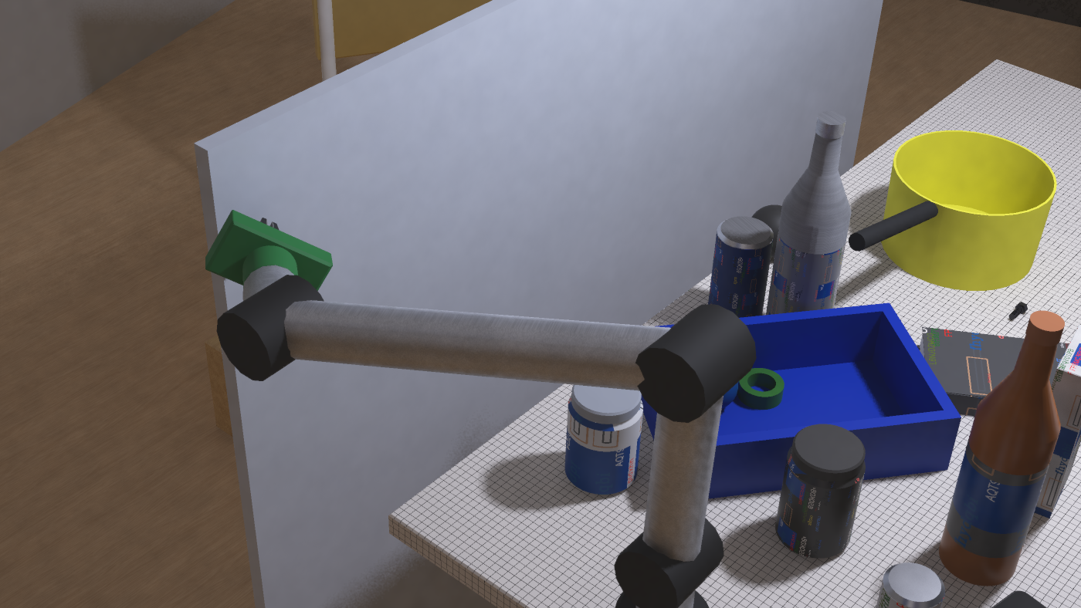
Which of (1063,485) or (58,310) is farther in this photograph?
(58,310)

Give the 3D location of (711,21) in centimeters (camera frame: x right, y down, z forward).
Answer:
(23.5, -38.8, 204.2)

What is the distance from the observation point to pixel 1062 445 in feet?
4.858

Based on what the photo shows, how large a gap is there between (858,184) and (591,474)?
72.8 cm

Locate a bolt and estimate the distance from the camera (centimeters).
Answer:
[1018,310], 180.6 centimeters

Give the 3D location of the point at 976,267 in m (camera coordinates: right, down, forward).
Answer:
(0.536, -0.045, 1.828)

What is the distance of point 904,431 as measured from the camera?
1542mm

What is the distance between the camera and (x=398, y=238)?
1696 millimetres

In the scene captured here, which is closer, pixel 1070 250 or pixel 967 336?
pixel 967 336

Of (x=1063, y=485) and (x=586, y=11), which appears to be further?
(x=586, y=11)

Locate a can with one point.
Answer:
(741, 265)

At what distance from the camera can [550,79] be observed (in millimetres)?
1800

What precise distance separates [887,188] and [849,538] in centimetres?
69.5

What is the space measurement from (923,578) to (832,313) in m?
0.456

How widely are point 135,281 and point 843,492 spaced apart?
218.3 centimetres

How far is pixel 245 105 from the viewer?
386.9cm

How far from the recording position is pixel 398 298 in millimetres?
1744

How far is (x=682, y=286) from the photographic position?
2.315 m

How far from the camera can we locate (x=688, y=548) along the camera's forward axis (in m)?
1.291
